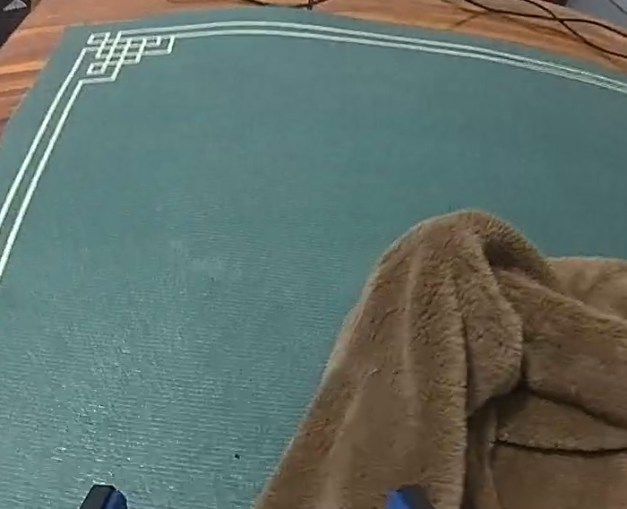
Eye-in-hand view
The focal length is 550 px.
Input: How far away from the viewer does the spot at <590, 61> sit?
(A) 90.3 cm
(B) 24.8 cm
(C) 47.3 cm
(D) 13.0 cm
Output: (C) 47.3 cm
Input: I want to know how far the spot at <347, 246> is from the camera.
(A) 26.3 cm
(B) 15.9 cm
Output: (A) 26.3 cm
Input: When you look at this picture and think about how far things are from the camera, which would you say is nearer, the spot at <446, 39> or the spot at <133, 264>?
(A) the spot at <446, 39>
(B) the spot at <133, 264>
Output: (B) the spot at <133, 264>
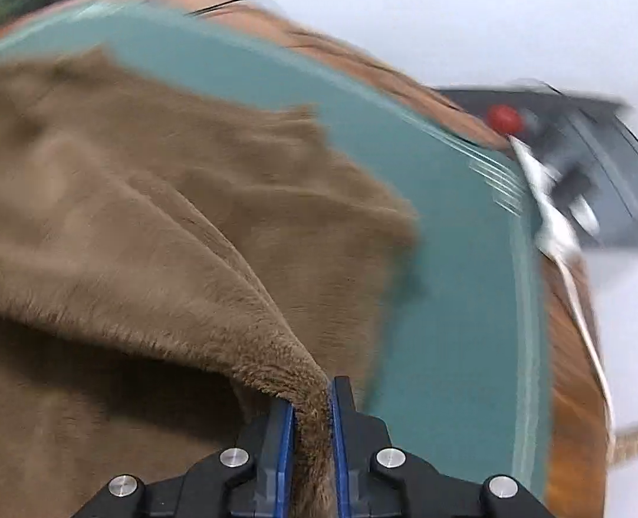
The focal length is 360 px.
Input: How far away from the viewer does the spot at <329, 13> sit?
(A) 268.3 cm
(B) 88.5 cm
(C) 467.1 cm
(D) 154.0 cm
Output: (D) 154.0 cm
Input: I want to know how far the spot at <543, 376> is from the camera.
(A) 79.3 cm
(B) 26.1 cm
(C) 15.0 cm
(D) 45.5 cm
Output: (B) 26.1 cm
Input: When you look at this picture and think about how far things are from the camera, which would you say is nearer, the spot at <353, 296> or the spot at <315, 430>?
(A) the spot at <353, 296>
(B) the spot at <315, 430>
Output: (B) the spot at <315, 430>
